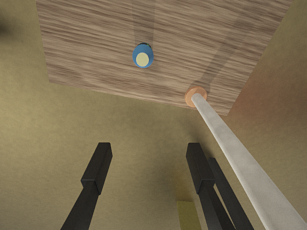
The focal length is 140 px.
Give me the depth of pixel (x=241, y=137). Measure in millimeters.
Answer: 1785 millimeters
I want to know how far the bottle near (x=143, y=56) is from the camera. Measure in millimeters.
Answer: 324 millimeters
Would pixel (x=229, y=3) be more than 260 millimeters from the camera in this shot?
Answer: Yes
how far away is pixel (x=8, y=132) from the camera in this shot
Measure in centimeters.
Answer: 160.6 centimeters
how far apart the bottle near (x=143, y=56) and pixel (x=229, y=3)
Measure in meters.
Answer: 0.349 meters
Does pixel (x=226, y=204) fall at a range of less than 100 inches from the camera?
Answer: Yes
